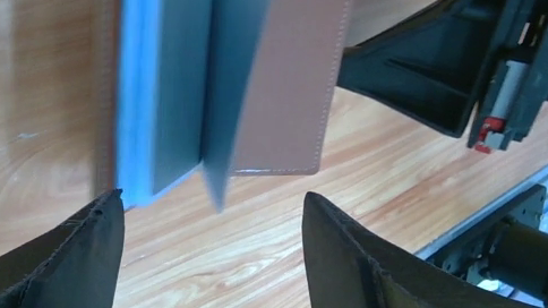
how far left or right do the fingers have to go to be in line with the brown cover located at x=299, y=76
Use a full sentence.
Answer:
Lining my fingers up with the brown cover located at x=299, y=76 takes a sideways move of 43 millimeters to the right.
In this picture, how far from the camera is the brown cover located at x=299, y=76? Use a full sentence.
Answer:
The image puts the brown cover located at x=299, y=76 at a depth of 247 millimeters.
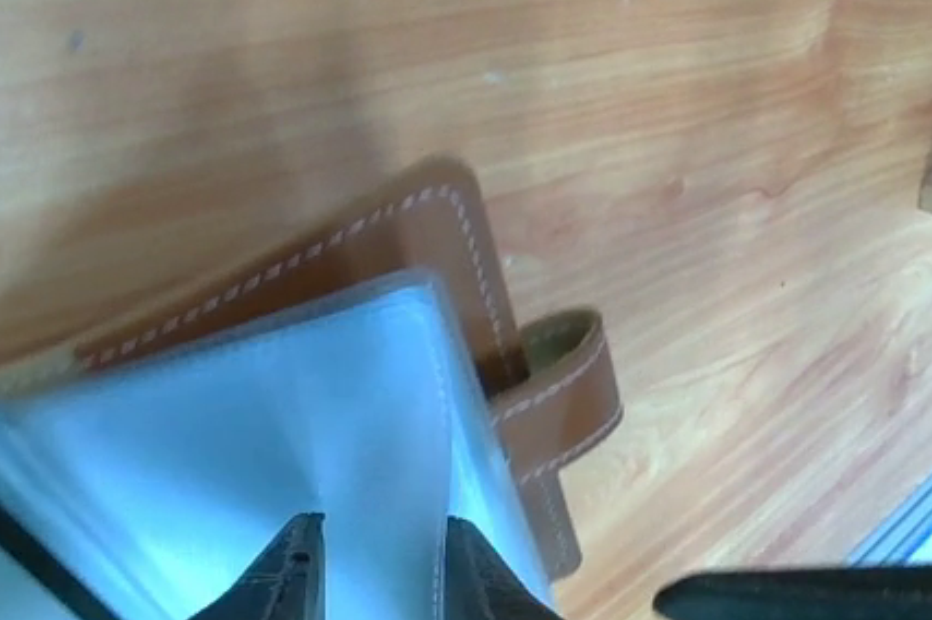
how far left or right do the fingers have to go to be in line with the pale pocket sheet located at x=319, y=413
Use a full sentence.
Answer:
Lining my fingers up with the pale pocket sheet located at x=319, y=413 takes a sideways move of 9 millimeters to the left.
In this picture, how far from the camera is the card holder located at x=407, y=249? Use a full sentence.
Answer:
The image puts the card holder located at x=407, y=249 at a depth of 173 millimeters.
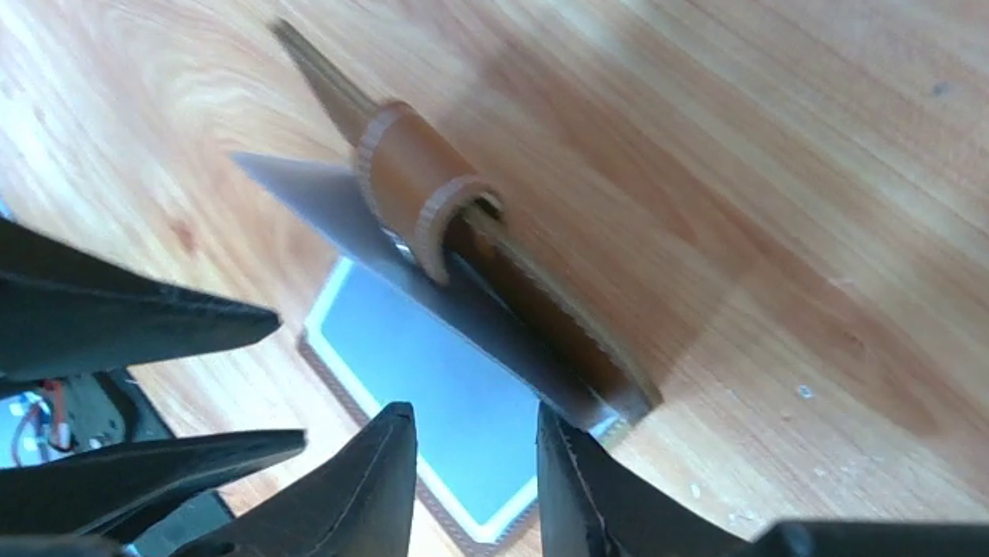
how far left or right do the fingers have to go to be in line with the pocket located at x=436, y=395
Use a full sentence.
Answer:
Lining my fingers up with the pocket located at x=436, y=395 takes a sideways move of 7 millimeters to the left.
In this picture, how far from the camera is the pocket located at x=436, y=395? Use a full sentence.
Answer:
The image puts the pocket located at x=436, y=395 at a depth of 222 millimeters.
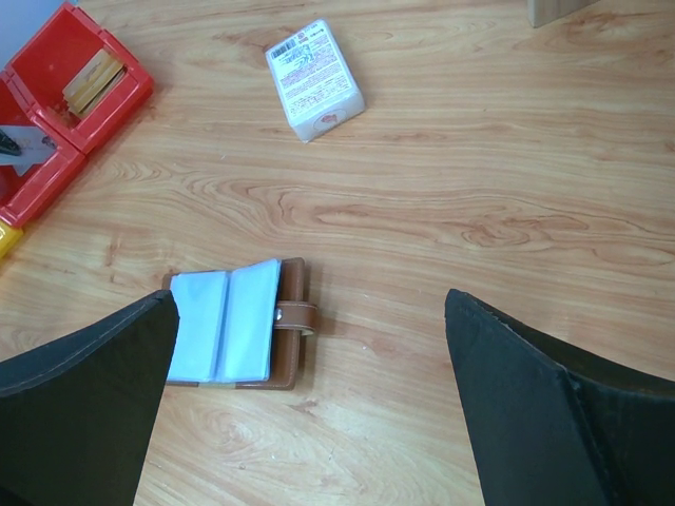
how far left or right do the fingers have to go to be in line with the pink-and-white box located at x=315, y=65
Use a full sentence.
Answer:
Lining my fingers up with the pink-and-white box takes a sideways move of 10 millimeters to the right.
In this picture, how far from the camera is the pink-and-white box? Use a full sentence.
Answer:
The image puts the pink-and-white box at a depth of 426 millimeters.
